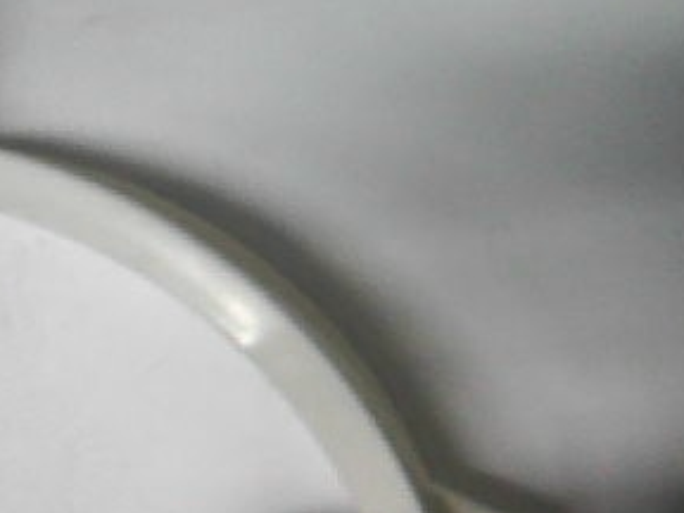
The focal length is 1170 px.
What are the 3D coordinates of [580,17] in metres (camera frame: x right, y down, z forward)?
(0.028, -0.028, 0.136)

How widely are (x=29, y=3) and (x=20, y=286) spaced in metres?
0.032

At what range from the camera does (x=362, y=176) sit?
137mm

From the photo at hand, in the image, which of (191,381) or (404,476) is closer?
(404,476)

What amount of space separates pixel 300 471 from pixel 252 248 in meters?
0.027

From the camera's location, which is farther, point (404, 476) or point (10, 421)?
point (10, 421)

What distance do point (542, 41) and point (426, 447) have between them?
0.049m

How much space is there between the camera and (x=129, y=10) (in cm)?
13.9

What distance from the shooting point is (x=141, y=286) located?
0.139m

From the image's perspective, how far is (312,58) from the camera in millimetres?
138

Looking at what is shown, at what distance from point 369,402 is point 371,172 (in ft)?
0.096

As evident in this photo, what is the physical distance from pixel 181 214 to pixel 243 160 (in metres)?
0.010

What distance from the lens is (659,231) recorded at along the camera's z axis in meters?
0.135

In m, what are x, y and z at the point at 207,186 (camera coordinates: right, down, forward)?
(-0.016, -0.008, 0.138)

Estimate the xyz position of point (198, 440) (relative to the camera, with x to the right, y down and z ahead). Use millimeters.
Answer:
(-17, 22, 139)

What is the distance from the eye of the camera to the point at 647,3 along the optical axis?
135 mm

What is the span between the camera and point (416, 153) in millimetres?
137

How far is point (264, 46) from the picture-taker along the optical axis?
138 millimetres

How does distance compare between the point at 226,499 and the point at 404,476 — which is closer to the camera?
the point at 404,476

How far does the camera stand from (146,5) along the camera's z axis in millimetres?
139
